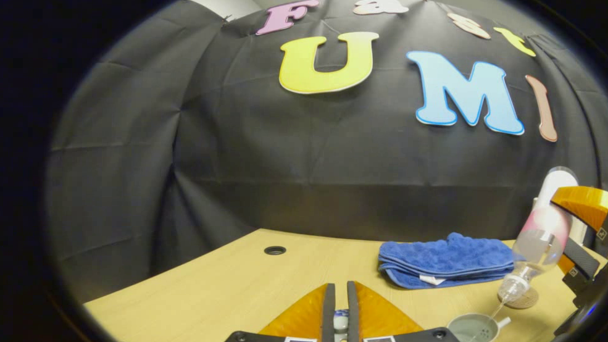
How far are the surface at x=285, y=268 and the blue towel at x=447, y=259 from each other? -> 33.5 cm
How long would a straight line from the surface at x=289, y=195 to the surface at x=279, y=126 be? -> 23.0 cm
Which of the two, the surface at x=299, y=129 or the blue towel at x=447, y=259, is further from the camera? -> the surface at x=299, y=129
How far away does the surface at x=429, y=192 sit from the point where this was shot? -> 43.2 cm
